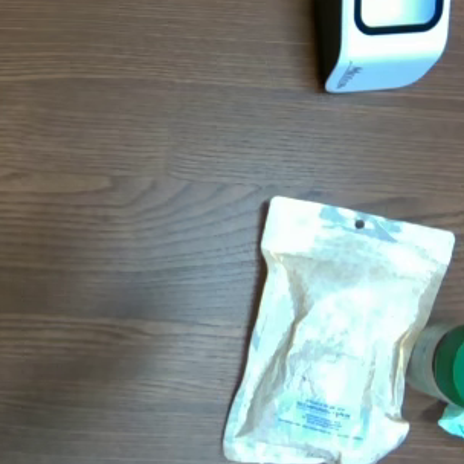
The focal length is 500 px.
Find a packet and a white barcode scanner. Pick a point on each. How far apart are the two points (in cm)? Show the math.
Packet: pixel (356, 263), depth ~ 42.0 cm
White barcode scanner: pixel (383, 26), depth ~ 38.5 cm
Offset across the image ~ 18.5 cm
Depth offset = 42.0 - 38.5 = 3.5 cm
Straight-line distance = sqrt(offset across the image**2 + depth offset**2) = sqrt(18.5**2 + 3.5**2) = 18.8 cm
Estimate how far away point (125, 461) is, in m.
0.424
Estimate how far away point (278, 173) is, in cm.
44.2
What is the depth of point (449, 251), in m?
0.409
